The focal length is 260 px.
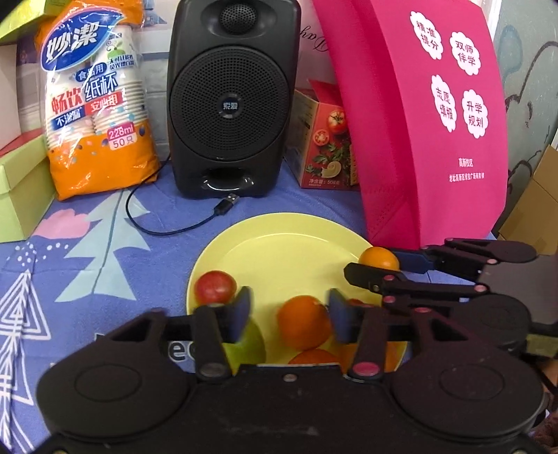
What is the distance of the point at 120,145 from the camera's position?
0.773 feet

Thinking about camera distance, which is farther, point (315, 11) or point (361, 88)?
point (315, 11)

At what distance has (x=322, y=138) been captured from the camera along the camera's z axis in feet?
0.940

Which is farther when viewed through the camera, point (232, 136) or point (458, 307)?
point (232, 136)

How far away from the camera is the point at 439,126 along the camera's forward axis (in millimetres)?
233

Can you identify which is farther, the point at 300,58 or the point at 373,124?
the point at 300,58

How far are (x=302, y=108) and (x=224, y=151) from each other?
0.119 metres

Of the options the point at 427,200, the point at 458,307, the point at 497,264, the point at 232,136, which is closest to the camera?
the point at 458,307

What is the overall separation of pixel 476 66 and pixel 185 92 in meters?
0.399

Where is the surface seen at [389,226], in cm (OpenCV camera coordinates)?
(10.0, -0.4, 24.4)

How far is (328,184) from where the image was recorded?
330 millimetres

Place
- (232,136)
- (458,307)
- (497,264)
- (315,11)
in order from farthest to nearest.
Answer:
(315,11) → (232,136) → (497,264) → (458,307)

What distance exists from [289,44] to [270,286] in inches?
8.84

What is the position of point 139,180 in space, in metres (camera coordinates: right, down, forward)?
(-0.176, -0.059, 0.266)

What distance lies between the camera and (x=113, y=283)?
0.596 feet

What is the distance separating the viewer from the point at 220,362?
62 mm

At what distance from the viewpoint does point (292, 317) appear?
6.42 inches

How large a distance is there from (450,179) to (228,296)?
0.262 m

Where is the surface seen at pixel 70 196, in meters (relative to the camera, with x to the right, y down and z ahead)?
(-0.262, -0.041, 0.228)

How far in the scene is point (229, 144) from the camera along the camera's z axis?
9.68 inches

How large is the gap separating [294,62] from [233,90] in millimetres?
68

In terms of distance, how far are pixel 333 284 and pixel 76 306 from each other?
0.754ft

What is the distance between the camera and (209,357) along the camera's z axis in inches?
2.53
